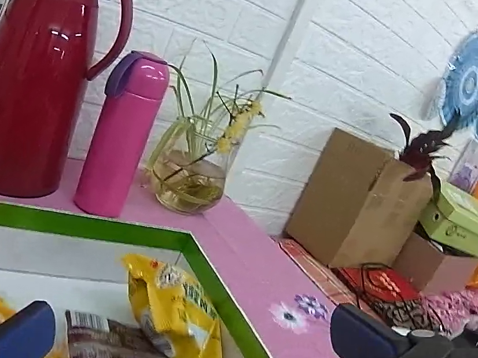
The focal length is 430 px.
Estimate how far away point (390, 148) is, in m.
0.95
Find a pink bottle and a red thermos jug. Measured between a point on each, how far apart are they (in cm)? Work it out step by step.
Pink bottle: pixel (136, 87), depth ~ 44.7 cm
Red thermos jug: pixel (36, 72), depth ~ 43.2 cm
Difference across the image ~ 11.1 cm
Depth difference = 44.7 - 43.2 = 1.5 cm
Distance = sqrt(difference across the image**2 + depth difference**2) = sqrt(11.1**2 + 1.5**2) = 11.2 cm
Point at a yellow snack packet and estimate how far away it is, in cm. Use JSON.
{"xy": [181, 322], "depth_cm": 27.9}
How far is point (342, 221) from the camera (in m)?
0.80
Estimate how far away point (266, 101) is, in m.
0.73
